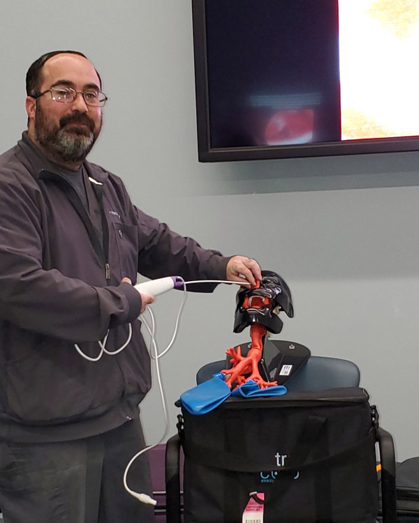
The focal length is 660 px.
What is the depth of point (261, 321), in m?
1.65
